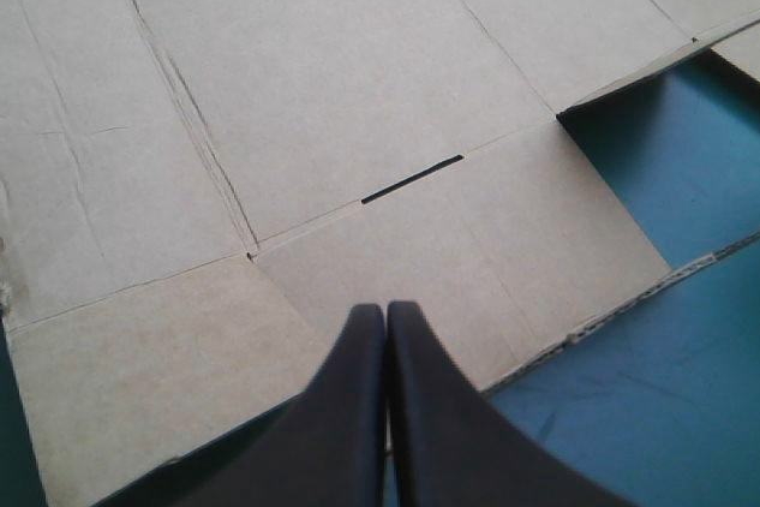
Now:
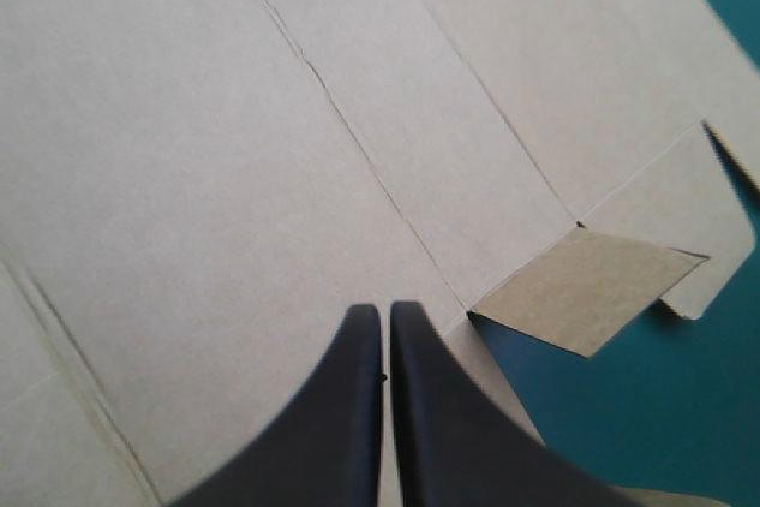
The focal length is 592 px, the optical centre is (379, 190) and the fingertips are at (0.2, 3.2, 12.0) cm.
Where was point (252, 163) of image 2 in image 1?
out of view
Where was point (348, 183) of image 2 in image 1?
[436, 8]
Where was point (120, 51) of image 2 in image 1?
out of view
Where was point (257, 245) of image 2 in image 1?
[347, 49]
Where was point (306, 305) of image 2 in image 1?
[390, 97]
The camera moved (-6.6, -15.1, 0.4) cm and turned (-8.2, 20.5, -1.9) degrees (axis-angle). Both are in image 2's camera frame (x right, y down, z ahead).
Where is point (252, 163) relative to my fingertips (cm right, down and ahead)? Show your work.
Same point in image 1: out of view, so can't triangulate
Depth: about 29.5 cm
Right of the camera = (x - centre x) * depth / focal length = (252 - 379) * 29.5 / 592 = -6.3 cm
Down from the camera = (y - centre y) * depth / focal length = (163 - 190) * 29.5 / 592 = -1.3 cm
Offset = (right, down, depth) - fingertips = (-6.3, -1.3, 29.5) - (0.2, 3.2, 12.0) = (-6.5, -4.5, 17.5) cm
Between the fingers? no
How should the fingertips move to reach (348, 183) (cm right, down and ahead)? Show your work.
Same point in image 1: (436, 8)
Lens distortion: small
Without the rotation = (436, 8) rotated by (8.2, -20.5, 1.9) degrees = (225, -99)
Shift in y = -99 - 183 = -282 px
Pixels from centre = -99 - 190 = -289 px
Depth = (focal length * move down - pixels from centre * move ahead) / shift = (592 * (-15.1) - (-289) * 0.4) / (-282) = (-8939.2 - (-115.6)) / (-282) = -8823.6 / (-282) = 31.3 cm
Right of the camera = (x - centre x) * depth / focal length = (348 - 379) * 31.3 / 592 = -1.6 cm
Down from the camera = (y - centre y) * depth / focal length = (183 - 190) * 31.3 / 592 = -0.4 cm
Offset = (right, down, depth) - fingertips = (-1.6, -0.4, 31.3) - (0.2, 3.2, 12.0) = (-1.8, -3.6, 19.3) cm
Between the fingers? no
